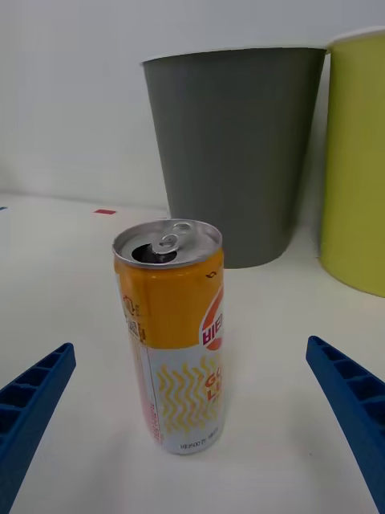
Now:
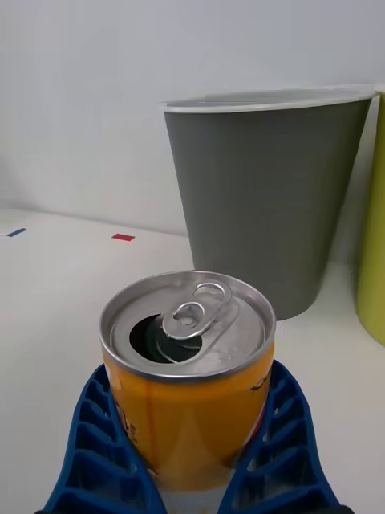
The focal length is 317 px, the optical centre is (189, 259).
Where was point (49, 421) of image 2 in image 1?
[28, 343]
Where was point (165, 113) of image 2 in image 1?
[144, 64]
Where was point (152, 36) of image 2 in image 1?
[134, 16]
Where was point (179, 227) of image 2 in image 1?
[158, 202]
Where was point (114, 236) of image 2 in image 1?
[96, 211]
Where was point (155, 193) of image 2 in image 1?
[136, 169]
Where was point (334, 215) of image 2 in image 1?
[296, 164]
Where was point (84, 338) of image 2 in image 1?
[64, 284]
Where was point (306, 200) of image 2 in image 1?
[268, 141]
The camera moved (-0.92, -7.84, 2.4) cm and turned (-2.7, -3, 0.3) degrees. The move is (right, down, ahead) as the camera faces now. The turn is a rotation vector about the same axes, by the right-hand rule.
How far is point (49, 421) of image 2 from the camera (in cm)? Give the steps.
In image 1: (28, 343)
Lens distortion: small
With the camera's turn undone = (28, 343) rotated by (2.7, 3, -0.3) degrees = (50, 326)
Disparity in y = 326 - 421 = -95 px
Pixels from centre = 326 - 259 = 67 px
Depth = (focal length * move down - pixels from centre * move ahead) / disparity = (317 * (-7.84) - 67 * 2.4) / (-95) = (-2485.28 - 160.8) / (-95) = -2646.08 / (-95) = 27.9 cm
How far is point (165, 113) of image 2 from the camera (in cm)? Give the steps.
In image 1: (144, 64)
Lens distortion: small
With the camera's turn undone = (144, 64) rotated by (2.7, 3, -0.3) degrees = (159, 44)
Disparity in y = 44 - 113 = -69 px
Pixels from centre = 44 - 259 = -215 px
Depth = (focal length * move down - pixels from centre * move ahead) / disparity = (317 * (-7.84) - (-215) * 2.4) / (-69) = (-2485.28 - (-516)) / (-69) = -1969.28 / (-69) = 28.5 cm
